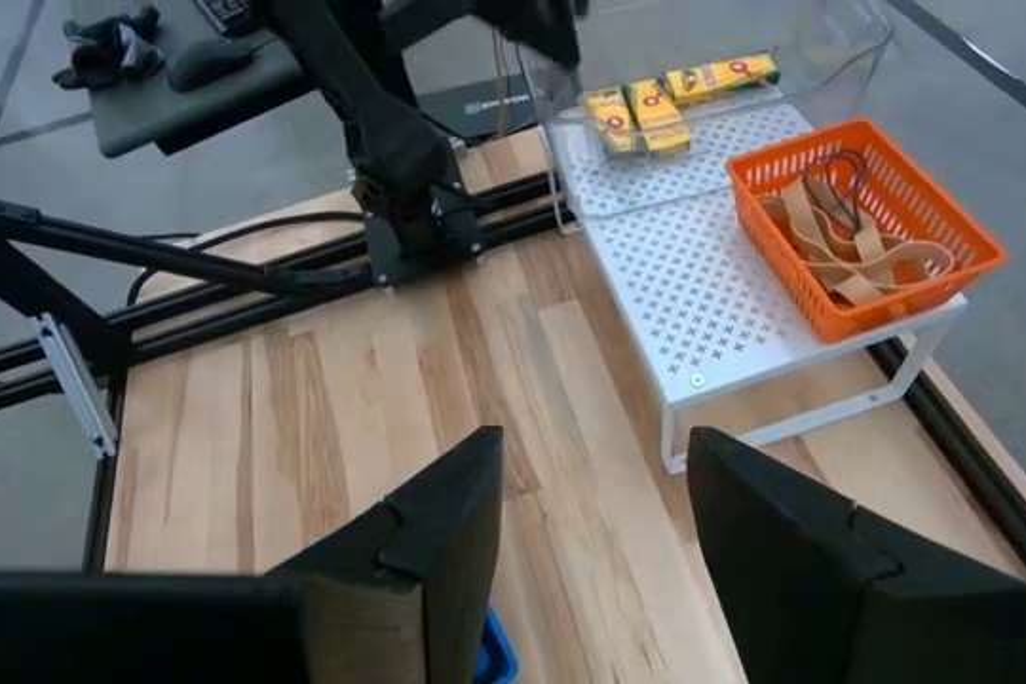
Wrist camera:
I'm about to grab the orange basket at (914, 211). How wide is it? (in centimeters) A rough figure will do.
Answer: 12 centimeters
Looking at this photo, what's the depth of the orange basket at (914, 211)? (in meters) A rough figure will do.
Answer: 0.42 meters
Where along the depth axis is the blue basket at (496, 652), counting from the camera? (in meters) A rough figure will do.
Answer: 0.46 meters
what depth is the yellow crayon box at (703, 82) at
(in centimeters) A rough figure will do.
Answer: 58 centimeters
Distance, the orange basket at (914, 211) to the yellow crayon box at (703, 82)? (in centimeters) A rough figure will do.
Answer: 24 centimeters
